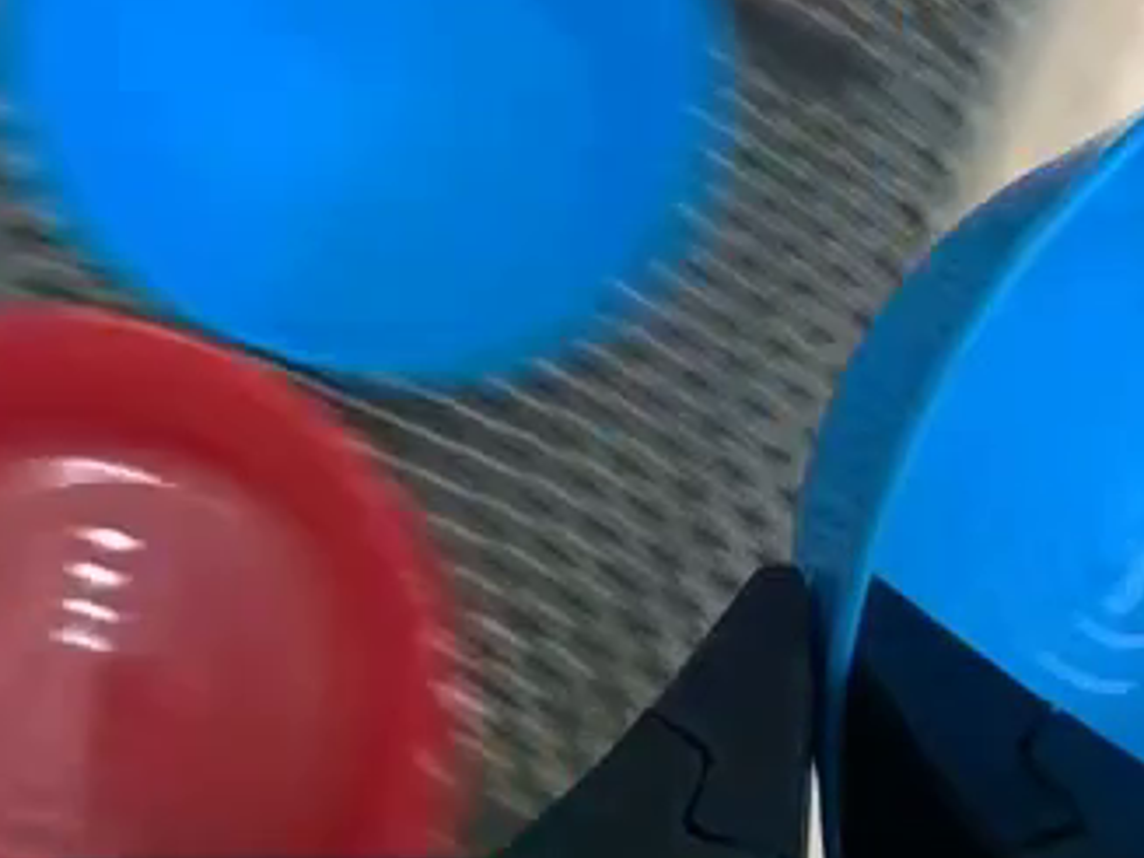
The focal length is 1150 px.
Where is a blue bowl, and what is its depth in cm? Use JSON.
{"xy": [351, 26], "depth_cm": 23.3}
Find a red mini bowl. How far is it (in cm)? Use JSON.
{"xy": [29, 628], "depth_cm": 20.0}
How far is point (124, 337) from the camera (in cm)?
17.7
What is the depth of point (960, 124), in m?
0.299
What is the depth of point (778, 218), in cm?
27.8
